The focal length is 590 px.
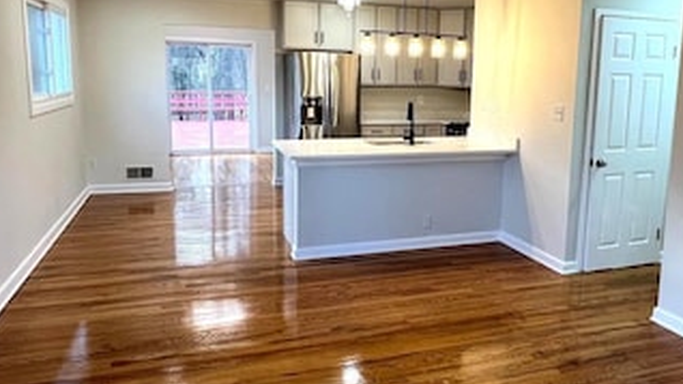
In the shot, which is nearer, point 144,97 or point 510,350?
point 510,350

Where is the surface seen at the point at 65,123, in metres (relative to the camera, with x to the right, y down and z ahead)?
(-2.65, -0.69, 6.08)

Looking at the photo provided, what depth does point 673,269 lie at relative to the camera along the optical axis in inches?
136

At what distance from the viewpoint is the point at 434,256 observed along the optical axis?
492 cm

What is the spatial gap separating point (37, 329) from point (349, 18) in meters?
5.35

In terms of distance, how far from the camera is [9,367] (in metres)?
3.21

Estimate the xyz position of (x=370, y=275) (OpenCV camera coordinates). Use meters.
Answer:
(0.24, 0.62, 4.48)

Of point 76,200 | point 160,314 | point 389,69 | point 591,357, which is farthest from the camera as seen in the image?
point 389,69

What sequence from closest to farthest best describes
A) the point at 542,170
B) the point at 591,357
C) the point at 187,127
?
the point at 591,357 < the point at 542,170 < the point at 187,127

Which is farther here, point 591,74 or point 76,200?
point 76,200

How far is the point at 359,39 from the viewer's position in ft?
25.2

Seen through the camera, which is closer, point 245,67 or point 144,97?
point 144,97

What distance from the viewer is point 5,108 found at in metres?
4.09

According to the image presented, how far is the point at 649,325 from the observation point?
356 cm

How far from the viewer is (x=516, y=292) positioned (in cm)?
410

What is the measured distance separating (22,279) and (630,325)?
160 inches

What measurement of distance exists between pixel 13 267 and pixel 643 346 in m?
4.02

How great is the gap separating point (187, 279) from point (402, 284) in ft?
5.02

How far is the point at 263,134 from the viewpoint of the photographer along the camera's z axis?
906 cm

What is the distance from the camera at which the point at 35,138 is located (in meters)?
4.87

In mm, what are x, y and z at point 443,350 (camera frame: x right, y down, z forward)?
(579, 872, 3289)

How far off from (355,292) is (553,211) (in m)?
1.72

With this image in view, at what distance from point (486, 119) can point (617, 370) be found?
2.90 m
